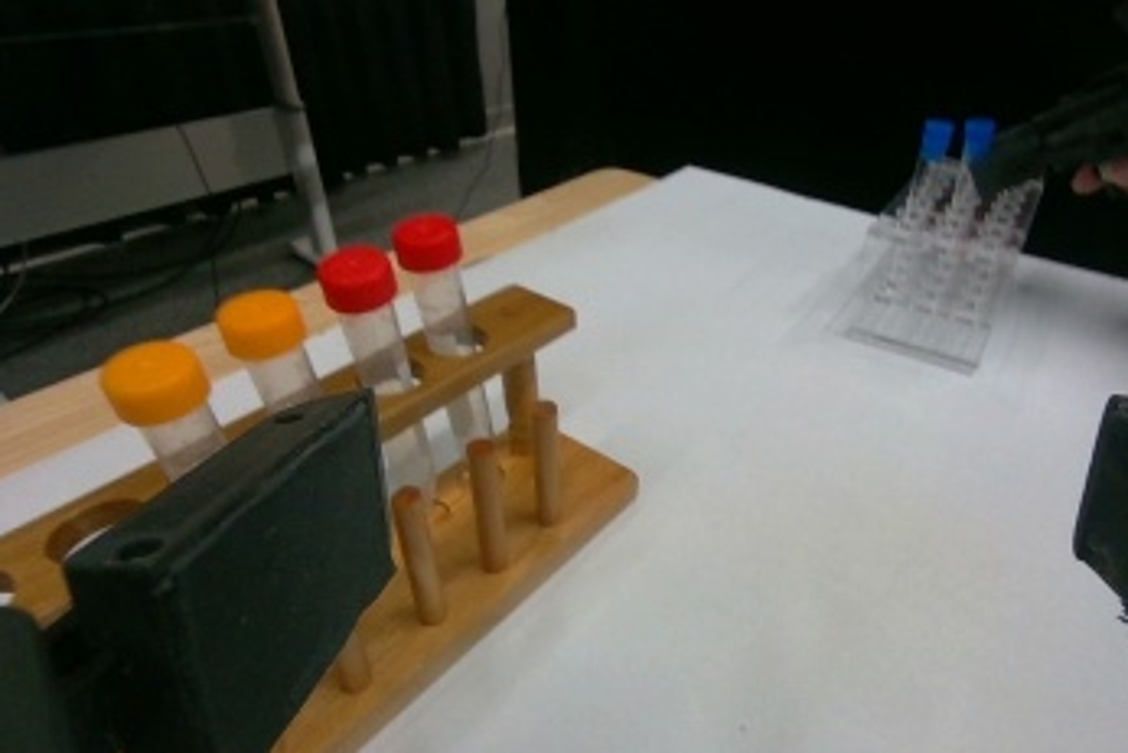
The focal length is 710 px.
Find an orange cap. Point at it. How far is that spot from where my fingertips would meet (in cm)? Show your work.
Where the fingertips would meet: pixel (725, 439), depth: about 11.4 cm
Orange cap: pixel (154, 383), depth: about 16.6 cm
Forward = object depth - fingertip depth = 16.6 - 11.4 = 5.2 cm
Right of the fingertips: about -13.0 cm
Down from the fingertips: about -1.0 cm
Straight-line distance = sqrt(forward^2 + right^2 + down^2) = sqrt(5.2^2 + (-13.0)^2 + (-1.0)^2) = 14.0 cm
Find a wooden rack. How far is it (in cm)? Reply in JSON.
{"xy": [552, 493], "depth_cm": 27.3}
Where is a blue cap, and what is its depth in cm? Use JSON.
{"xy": [937, 138], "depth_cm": 42.1}
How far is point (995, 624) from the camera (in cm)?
27.2
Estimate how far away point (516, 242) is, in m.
0.579
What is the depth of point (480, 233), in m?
0.592
